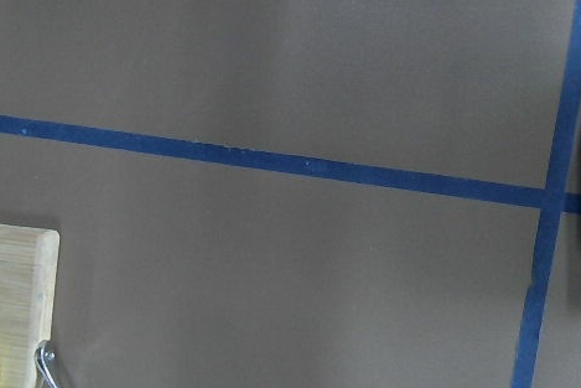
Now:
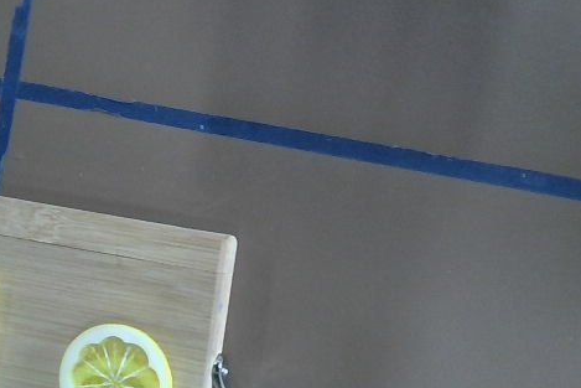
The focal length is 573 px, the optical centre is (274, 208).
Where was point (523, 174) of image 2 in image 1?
[306, 161]
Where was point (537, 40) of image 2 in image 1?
[312, 41]
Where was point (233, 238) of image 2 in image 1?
[54, 232]
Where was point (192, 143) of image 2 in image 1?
[16, 146]
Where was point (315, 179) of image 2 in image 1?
[126, 174]
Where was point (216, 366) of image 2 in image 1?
[38, 351]
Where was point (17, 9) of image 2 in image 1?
out of view
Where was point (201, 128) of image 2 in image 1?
[23, 132]
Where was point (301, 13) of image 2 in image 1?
[107, 23]
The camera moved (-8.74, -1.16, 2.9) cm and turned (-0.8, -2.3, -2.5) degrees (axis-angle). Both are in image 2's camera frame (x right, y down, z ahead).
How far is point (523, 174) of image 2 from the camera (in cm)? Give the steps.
Match in image 1: (306, 161)
Lens distortion: small
With the camera's turn undone = (306, 161) rotated by (0.8, 2.3, 2.5) degrees = (331, 155)
Shift in x = 331 - 523 = -192 px
Pixels from centre = 331 - 274 = 57 px
Depth = (focal length × move right - pixels from centre × move ahead) / shift = (573 × (-8.74) - 57 × 2.9) / (-192) = (-5008.02 - 165.3) / (-192) = -5173.32 / (-192) = 26.9 cm
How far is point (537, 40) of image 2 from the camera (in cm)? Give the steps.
Match in image 1: (312, 41)
Lens distortion: small
With the camera's turn undone = (312, 41) rotated by (0.8, 2.3, 2.5) degrees = (343, 34)
Shift in x = 343 - 537 = -194 px
Pixels from centre = 343 - 274 = 69 px
Depth = (focal length × move right - pixels from centre × move ahead) / shift = (573 × (-8.74) - 69 × 2.9) / (-194) = (-5008.02 - 200.1) / (-194) = -5208.12 / (-194) = 26.8 cm
